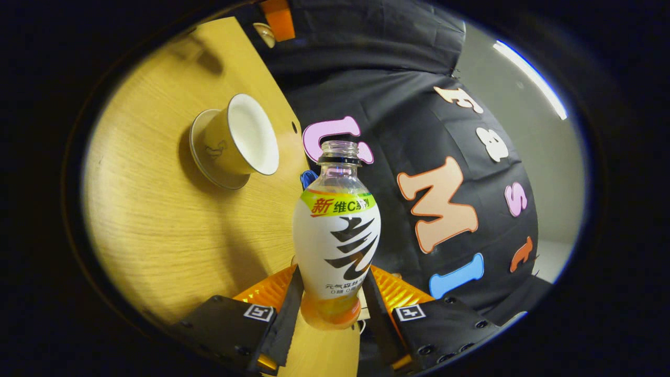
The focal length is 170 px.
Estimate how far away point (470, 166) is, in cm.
54.1
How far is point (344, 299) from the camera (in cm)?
9.3
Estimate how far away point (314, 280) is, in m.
0.09
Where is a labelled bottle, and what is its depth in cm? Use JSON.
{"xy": [336, 213], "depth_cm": 8.0}
